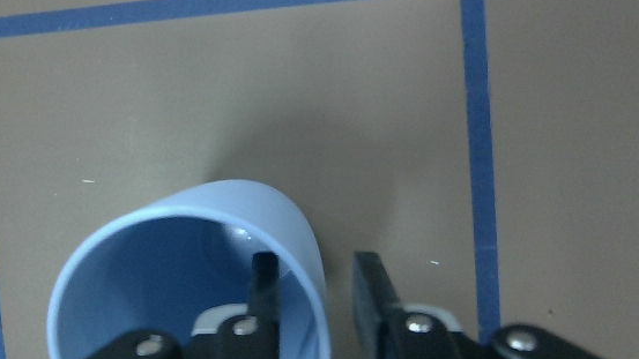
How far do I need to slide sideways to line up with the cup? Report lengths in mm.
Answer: left 55 millimetres
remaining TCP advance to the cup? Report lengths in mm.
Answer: ~50 millimetres
